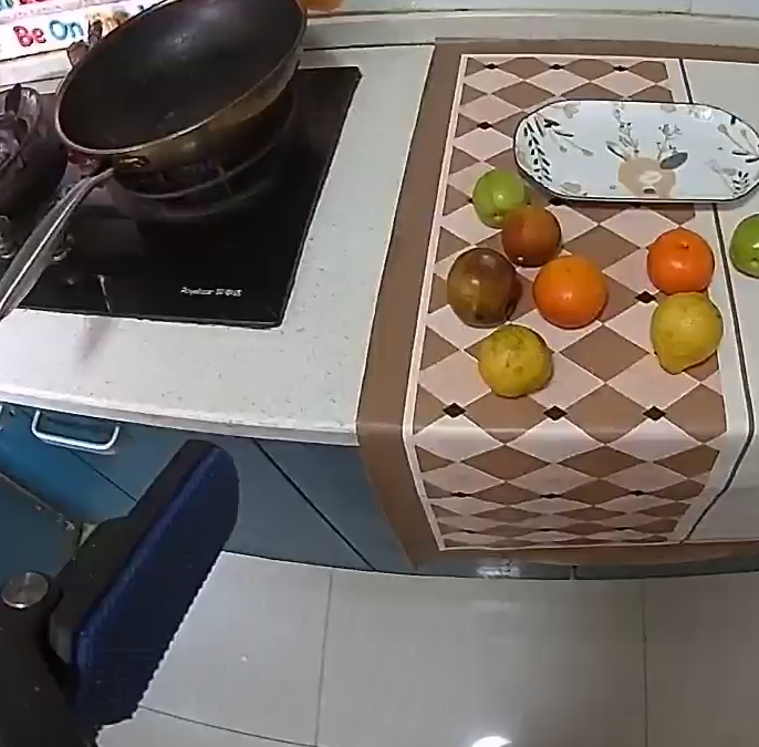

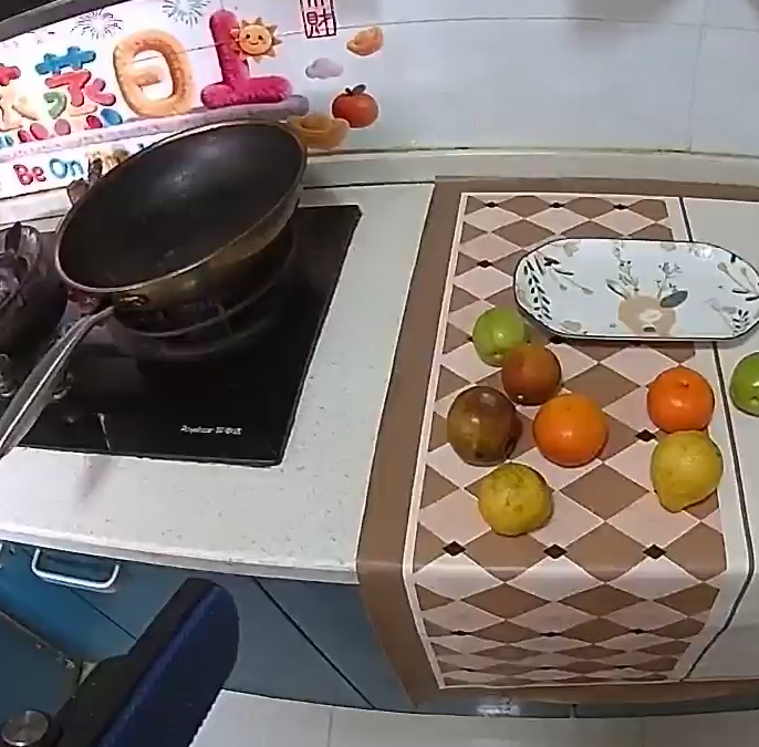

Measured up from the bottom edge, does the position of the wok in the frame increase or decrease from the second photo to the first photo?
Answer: Increase
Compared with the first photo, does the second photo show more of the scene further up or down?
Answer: Up
